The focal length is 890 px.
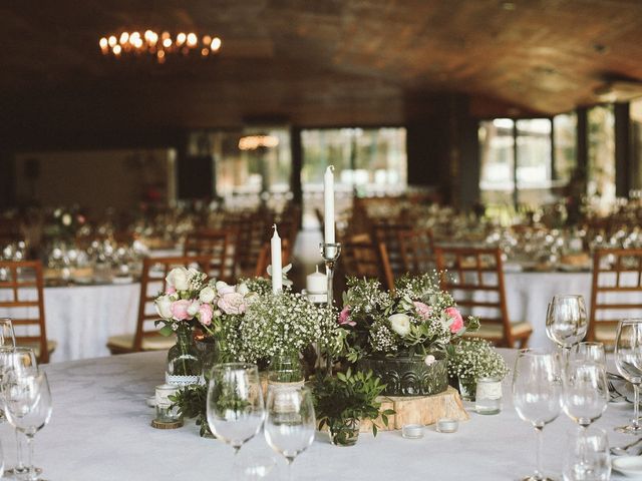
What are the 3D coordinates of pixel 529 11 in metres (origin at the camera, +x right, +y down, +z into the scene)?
(2.63, -2.90, 11.20)

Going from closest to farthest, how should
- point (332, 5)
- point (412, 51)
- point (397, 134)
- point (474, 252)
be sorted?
1. point (474, 252)
2. point (332, 5)
3. point (412, 51)
4. point (397, 134)

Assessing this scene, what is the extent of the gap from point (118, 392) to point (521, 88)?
666 inches

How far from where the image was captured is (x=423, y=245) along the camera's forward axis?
709 cm

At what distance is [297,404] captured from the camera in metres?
1.39

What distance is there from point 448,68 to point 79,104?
29.8 ft

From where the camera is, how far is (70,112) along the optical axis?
21.0m

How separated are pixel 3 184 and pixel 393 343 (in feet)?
67.4

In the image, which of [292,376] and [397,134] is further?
[397,134]

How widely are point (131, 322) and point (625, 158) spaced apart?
13.1m

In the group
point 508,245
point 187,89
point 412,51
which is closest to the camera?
point 508,245

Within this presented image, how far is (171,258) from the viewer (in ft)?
14.8

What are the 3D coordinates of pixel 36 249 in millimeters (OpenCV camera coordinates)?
(-3775, 113, 11758)

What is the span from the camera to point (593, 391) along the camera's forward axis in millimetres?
1600

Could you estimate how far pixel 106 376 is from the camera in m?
2.68

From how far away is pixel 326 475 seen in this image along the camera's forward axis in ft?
5.54

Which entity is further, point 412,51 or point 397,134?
point 397,134

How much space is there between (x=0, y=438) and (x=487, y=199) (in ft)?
66.9

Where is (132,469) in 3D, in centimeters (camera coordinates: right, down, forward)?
(-37, 46, 176)

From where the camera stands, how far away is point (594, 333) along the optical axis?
15.9 feet

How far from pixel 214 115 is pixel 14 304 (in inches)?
685

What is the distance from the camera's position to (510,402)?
2.26 metres

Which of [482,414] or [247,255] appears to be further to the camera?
[247,255]
